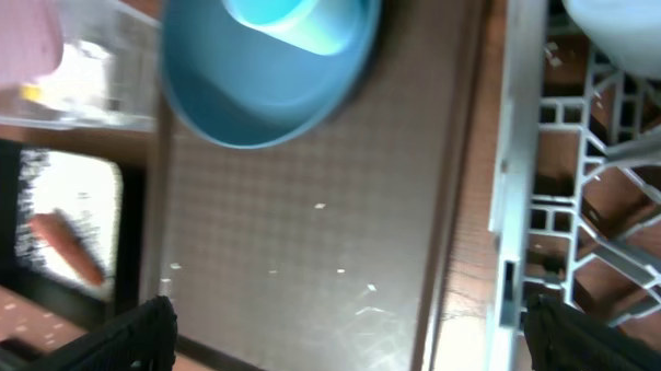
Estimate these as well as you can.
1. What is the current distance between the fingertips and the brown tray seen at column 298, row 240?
8.6 inches
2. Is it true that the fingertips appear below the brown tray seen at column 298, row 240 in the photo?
yes
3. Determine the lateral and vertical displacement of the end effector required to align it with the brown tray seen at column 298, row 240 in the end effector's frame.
1.6 inches to the left / 3.7 inches down
